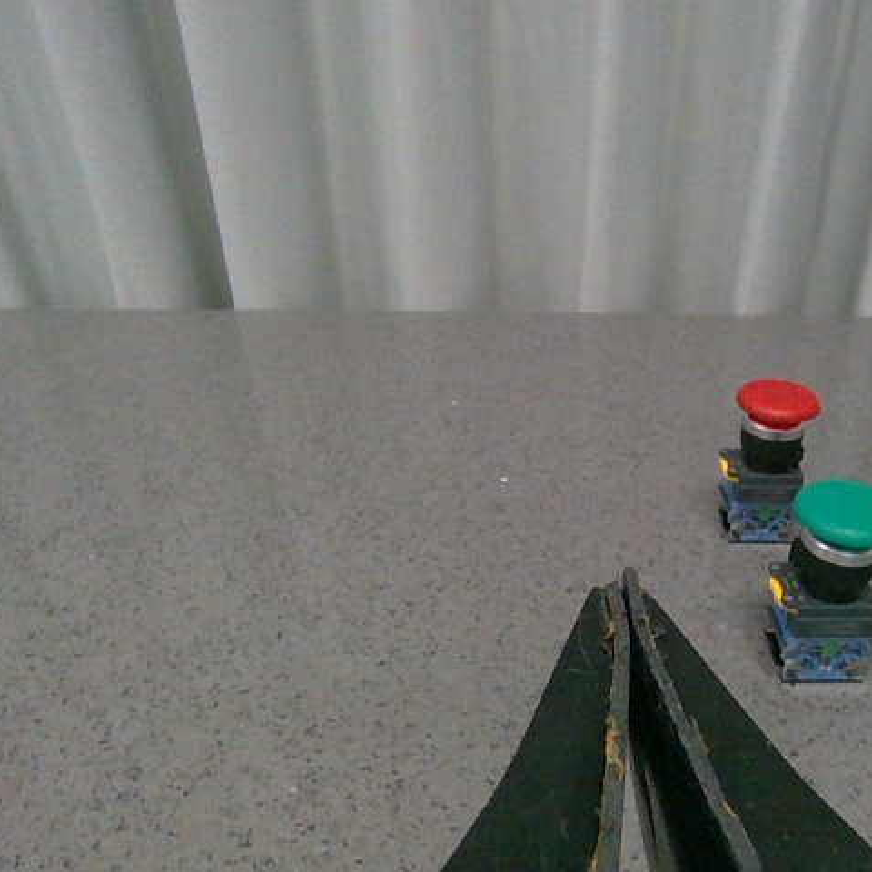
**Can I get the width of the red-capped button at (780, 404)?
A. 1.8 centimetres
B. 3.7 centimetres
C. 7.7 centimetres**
B

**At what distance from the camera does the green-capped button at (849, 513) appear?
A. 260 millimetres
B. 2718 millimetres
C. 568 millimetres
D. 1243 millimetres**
A

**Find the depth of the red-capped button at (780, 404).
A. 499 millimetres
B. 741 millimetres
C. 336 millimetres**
C

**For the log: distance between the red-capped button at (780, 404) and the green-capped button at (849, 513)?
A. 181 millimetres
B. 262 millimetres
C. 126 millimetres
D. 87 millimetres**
D

